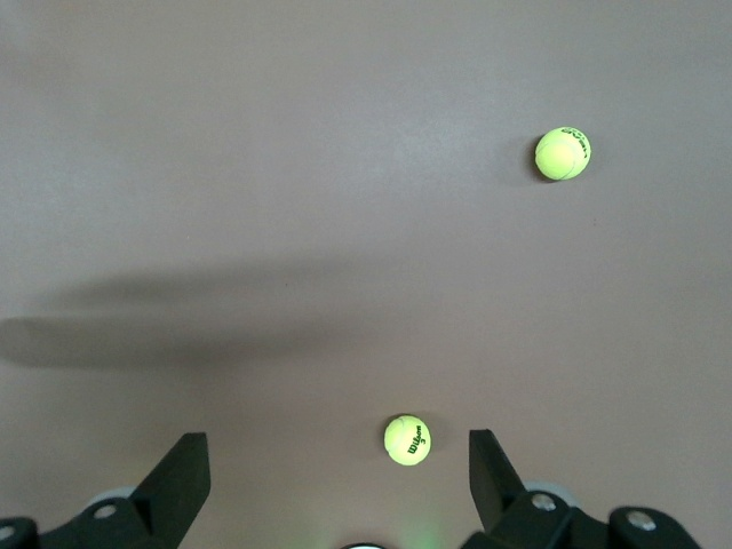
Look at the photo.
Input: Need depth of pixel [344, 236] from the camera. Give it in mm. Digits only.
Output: 625
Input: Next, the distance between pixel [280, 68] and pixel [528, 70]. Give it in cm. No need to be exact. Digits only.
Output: 33
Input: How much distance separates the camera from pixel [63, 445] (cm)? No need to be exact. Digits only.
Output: 68
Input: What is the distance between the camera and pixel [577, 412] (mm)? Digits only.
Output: 681
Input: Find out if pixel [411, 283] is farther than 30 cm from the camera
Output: Yes.
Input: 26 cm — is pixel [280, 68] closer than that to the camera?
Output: No.
